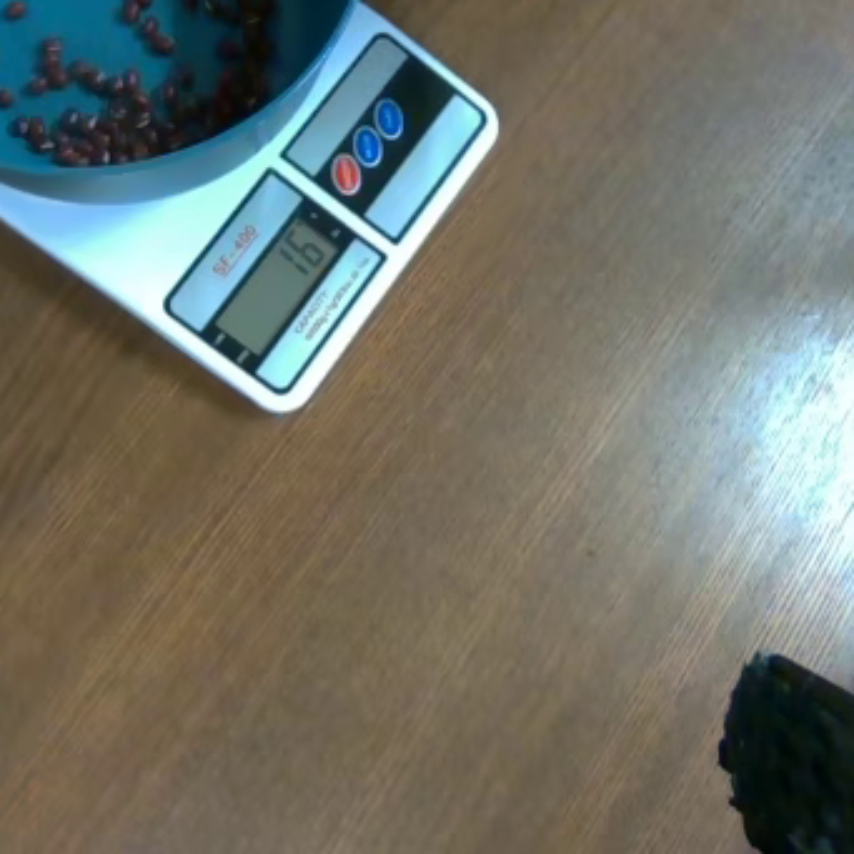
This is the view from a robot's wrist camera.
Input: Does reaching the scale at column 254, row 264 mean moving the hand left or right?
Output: Going by the photo, left.
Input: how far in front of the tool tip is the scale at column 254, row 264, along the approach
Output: 22.3 centimeters more.
